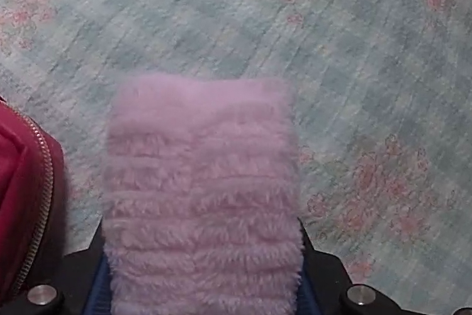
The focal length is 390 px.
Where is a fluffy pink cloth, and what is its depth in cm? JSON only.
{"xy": [202, 231], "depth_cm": 8.9}
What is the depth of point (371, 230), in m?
0.125
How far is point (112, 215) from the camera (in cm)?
9.3
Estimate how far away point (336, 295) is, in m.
0.080
